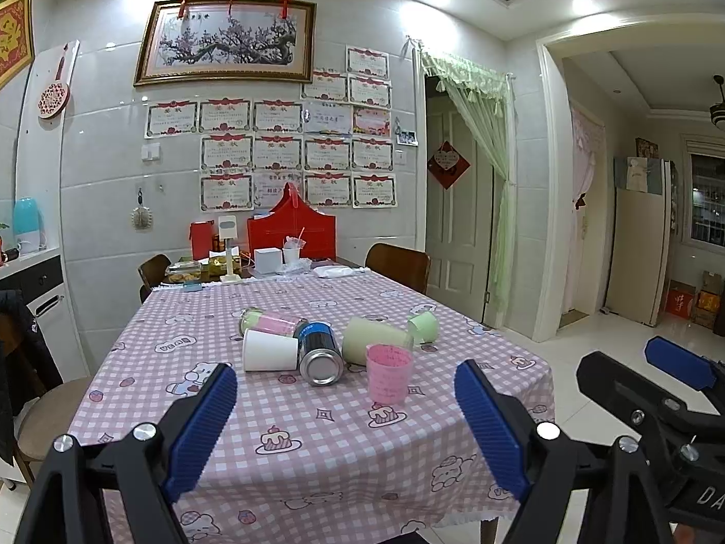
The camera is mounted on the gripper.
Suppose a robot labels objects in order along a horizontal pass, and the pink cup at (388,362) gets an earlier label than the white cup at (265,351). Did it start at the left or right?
Right.
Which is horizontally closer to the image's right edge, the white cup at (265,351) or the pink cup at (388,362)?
The pink cup.
